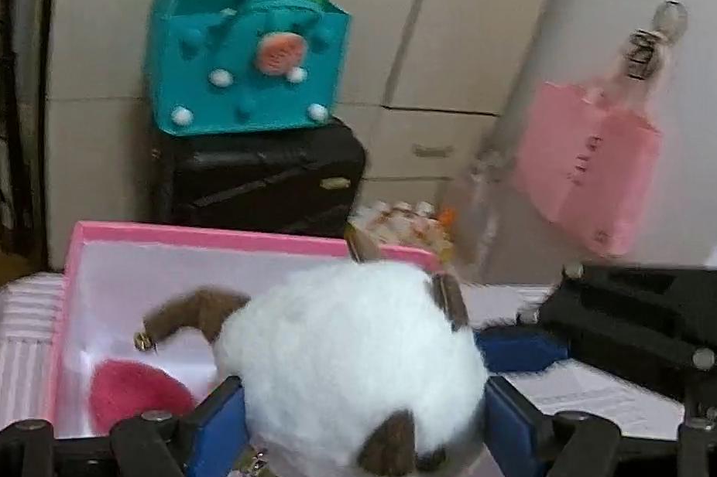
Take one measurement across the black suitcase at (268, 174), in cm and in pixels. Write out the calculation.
Physical size ≈ 35.9 cm
Edge pixels: (152, 167), (363, 180)
Size in pixels = √((363 - 152)² + (180 - 167)²) = 211 px
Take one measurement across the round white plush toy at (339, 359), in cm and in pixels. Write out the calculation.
Physical size ≈ 6.2 cm
Edge pixels: (252, 444), (429, 274)
Size in pixels = √((429 - 252)² + (444 - 274)²) = 245 px
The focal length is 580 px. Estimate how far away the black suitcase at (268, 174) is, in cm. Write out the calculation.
Distance = focal length · physical size / size in pixels = 580 · 35.9 / 211 = 98.7 cm
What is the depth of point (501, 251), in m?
1.394
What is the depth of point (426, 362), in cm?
13.1
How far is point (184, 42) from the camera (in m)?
0.735
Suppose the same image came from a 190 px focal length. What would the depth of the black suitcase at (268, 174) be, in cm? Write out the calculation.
Distance = focal length · physical size / size in pixels = 190 · 35.9 / 211 = 32.3 cm
